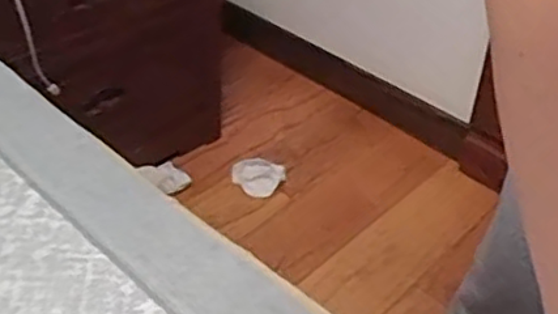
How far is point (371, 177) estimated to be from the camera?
1.354m

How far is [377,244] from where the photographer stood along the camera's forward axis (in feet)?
4.003

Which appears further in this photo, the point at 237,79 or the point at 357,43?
the point at 237,79

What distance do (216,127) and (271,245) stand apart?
0.917ft

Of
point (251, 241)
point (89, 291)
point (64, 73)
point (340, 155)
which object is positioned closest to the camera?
point (89, 291)

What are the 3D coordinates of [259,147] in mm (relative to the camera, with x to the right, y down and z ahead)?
(-36, -20, 1426)

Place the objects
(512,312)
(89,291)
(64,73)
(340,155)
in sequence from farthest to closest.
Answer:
1. (340,155)
2. (64,73)
3. (512,312)
4. (89,291)

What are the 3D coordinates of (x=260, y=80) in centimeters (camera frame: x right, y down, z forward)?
(-3.8, -16.2, 157.5)

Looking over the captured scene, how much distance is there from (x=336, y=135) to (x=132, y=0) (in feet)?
1.683

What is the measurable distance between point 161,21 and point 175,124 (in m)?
0.208

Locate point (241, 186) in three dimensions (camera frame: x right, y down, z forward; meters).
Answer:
(-0.065, 0.050, 1.325)

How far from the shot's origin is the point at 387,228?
1247 millimetres

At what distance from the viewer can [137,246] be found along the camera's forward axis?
1.561 ft

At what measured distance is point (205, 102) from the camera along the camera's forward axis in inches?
52.80

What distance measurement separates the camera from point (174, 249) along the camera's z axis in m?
0.477

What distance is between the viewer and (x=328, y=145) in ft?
4.685

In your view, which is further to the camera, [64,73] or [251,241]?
[251,241]

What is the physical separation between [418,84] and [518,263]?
30.42 inches

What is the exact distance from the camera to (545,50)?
0.231 meters

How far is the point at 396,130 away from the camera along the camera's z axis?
4.829 ft

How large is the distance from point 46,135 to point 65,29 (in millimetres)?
544

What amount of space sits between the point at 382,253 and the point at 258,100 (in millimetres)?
470

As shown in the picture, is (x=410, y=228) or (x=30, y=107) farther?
(x=410, y=228)
